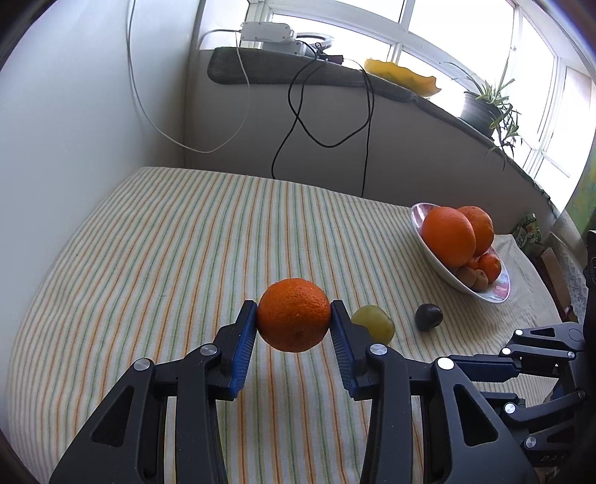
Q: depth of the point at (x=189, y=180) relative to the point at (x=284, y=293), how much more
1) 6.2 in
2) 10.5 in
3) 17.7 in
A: 1) 6.2 in
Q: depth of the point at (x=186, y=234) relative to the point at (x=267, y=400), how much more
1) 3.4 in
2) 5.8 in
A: 1) 3.4 in
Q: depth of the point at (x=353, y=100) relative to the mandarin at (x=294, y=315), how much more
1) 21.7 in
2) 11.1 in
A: 2) 11.1 in
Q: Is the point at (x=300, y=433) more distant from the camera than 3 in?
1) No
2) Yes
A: 2) Yes
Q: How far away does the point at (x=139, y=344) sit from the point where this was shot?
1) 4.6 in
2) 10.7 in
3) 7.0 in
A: 1) 4.6 in
